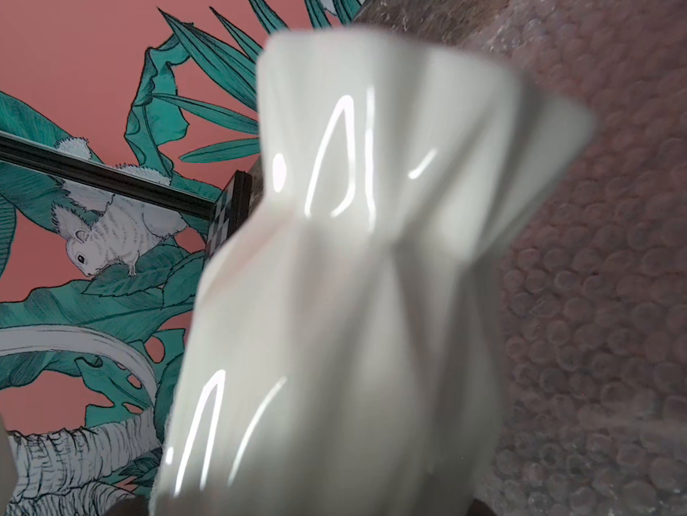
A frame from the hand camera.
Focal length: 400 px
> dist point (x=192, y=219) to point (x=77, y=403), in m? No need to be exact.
0.39 meters
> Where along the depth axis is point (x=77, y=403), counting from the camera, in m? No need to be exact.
0.59 meters
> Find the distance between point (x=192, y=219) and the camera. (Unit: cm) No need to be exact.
81 centimeters
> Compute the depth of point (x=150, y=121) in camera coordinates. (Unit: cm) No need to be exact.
62 centimeters
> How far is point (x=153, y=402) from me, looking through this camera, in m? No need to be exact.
0.66 meters
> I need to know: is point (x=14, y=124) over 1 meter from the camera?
nope
